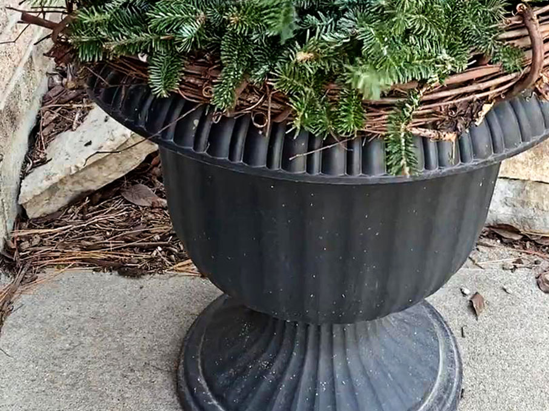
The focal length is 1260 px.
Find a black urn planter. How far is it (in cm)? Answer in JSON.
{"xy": [325, 276], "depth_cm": 100.5}
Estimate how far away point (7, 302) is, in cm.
132.1
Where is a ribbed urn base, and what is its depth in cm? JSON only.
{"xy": [320, 391], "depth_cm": 114.7}
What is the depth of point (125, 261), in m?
1.390
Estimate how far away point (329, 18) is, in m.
0.856
